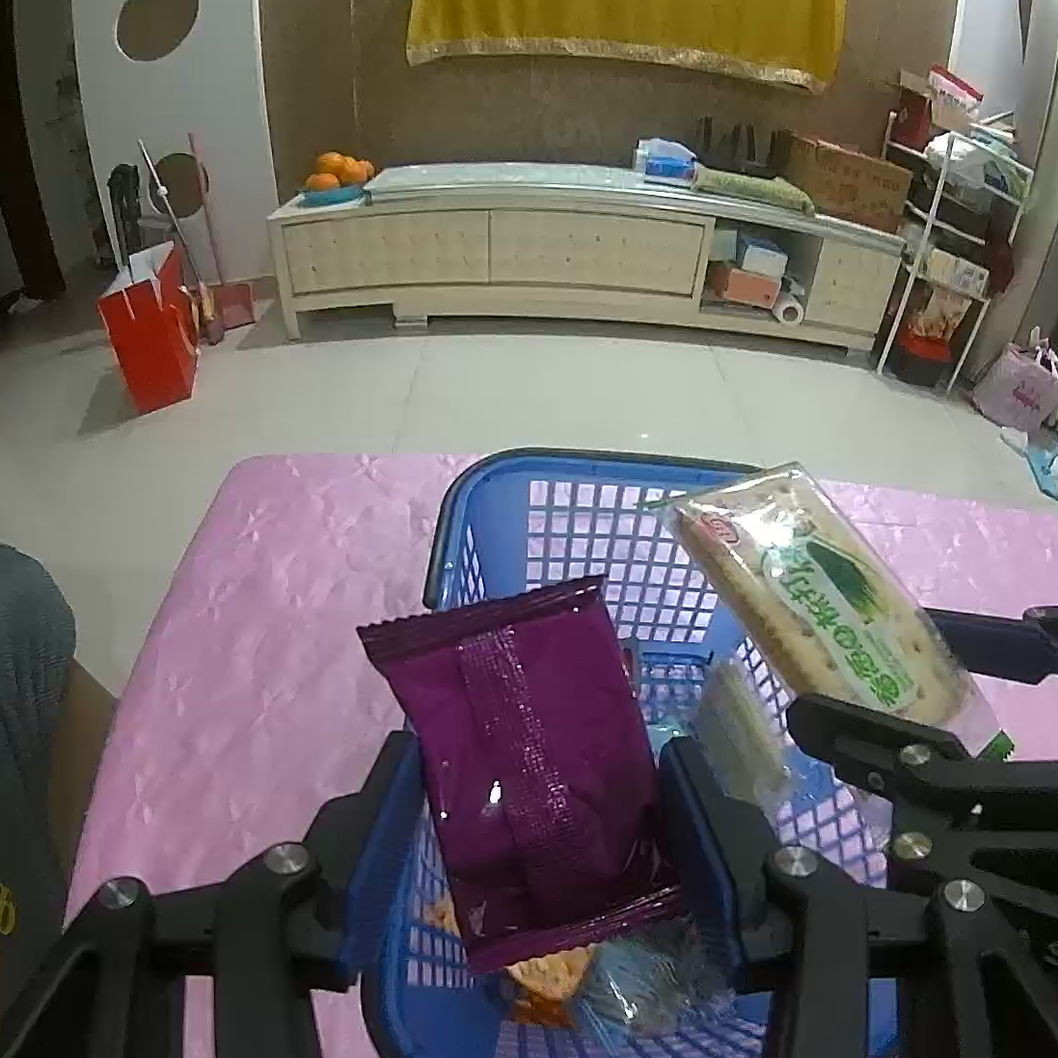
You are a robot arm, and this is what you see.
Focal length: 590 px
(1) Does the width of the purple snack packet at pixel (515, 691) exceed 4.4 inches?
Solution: Nope
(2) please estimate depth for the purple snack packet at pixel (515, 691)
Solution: 4.6 inches
